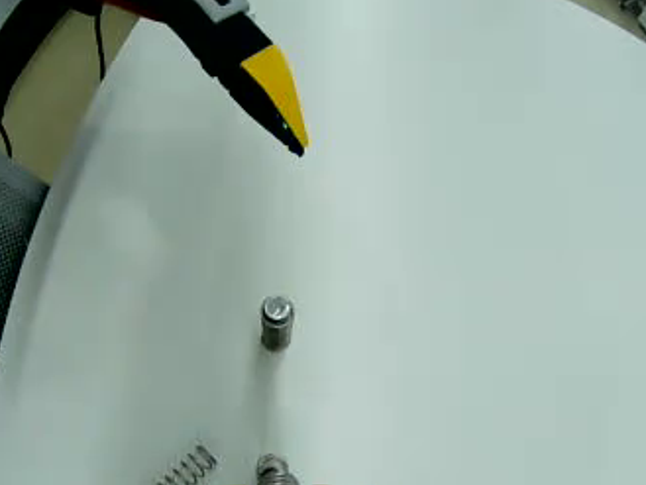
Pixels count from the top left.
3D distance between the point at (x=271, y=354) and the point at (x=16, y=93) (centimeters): 179
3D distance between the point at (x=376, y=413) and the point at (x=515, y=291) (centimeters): 13
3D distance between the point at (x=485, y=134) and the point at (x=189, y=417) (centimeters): 32
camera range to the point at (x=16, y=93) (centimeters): 131
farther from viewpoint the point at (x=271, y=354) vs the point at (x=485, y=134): point at (x=485, y=134)
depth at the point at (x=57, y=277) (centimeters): 24
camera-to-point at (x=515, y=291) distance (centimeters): 27
